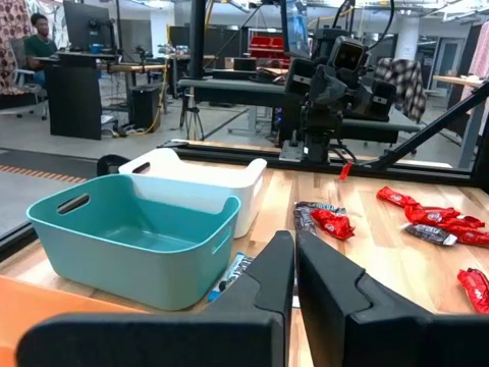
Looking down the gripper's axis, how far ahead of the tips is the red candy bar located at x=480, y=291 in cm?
Roughly 19.7 cm.
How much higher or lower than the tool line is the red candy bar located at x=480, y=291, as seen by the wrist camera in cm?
Down: 17.1 cm.
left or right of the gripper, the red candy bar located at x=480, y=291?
Right.
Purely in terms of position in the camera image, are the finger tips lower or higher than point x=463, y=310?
Higher.
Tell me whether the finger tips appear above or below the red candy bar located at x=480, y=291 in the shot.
Above.
